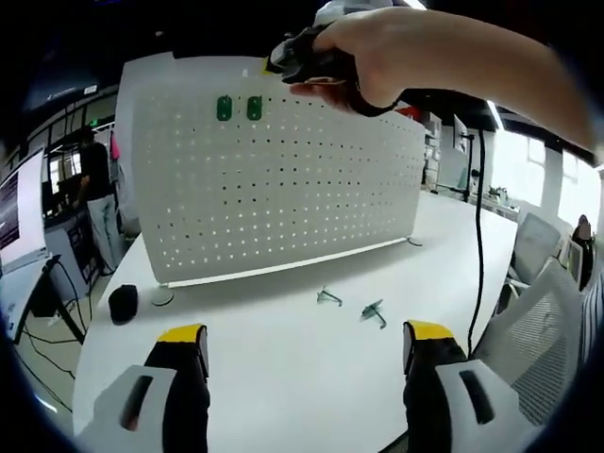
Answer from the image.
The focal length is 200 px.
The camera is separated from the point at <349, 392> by 17.2 cm.
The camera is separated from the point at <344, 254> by 48.9 cm.
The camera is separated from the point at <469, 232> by 67.3 cm.
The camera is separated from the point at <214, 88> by 23.9 cm.
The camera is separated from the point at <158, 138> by 23.1 cm.
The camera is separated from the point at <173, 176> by 26.8 cm.
